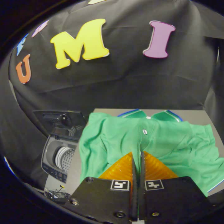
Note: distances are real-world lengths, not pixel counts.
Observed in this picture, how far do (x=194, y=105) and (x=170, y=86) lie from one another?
22.9 cm

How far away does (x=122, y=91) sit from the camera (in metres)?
0.658

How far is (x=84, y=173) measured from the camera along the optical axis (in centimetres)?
16.2

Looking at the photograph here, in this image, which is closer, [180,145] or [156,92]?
[180,145]

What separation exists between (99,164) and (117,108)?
0.633m

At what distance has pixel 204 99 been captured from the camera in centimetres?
43.1

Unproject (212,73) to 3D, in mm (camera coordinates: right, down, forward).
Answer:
(490, -247, 295)

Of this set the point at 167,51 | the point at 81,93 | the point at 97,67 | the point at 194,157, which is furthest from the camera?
the point at 81,93

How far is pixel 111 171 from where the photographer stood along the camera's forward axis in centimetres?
8.9

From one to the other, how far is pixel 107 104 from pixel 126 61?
383 mm

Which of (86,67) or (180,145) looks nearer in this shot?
(180,145)

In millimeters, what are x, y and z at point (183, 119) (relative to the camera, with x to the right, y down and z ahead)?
(194, 24, 229)

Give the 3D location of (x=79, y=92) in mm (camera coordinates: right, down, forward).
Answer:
(-238, -159, 710)

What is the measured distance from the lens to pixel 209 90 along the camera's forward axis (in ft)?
1.209

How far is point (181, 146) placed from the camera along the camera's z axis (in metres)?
0.150

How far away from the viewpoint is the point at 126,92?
661mm

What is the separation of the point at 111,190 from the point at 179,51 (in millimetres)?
619

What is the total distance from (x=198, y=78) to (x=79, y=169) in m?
0.677

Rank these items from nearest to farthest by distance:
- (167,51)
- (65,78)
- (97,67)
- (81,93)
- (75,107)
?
(167,51), (97,67), (65,78), (81,93), (75,107)

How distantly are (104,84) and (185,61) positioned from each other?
50.5 cm

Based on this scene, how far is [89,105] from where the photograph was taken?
2.611 ft

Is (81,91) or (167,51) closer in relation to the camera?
(167,51)

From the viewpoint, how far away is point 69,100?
787 millimetres
